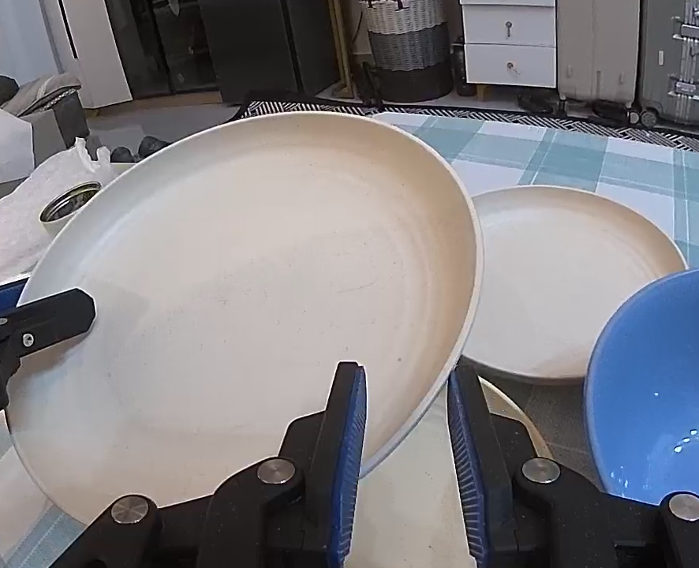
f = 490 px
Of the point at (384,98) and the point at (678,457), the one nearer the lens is the point at (678,457).
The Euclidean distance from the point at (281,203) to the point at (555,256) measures 23.9cm.
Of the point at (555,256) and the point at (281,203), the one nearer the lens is the point at (281,203).
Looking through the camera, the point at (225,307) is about 19.9cm away.
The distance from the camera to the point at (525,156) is 50.5cm.
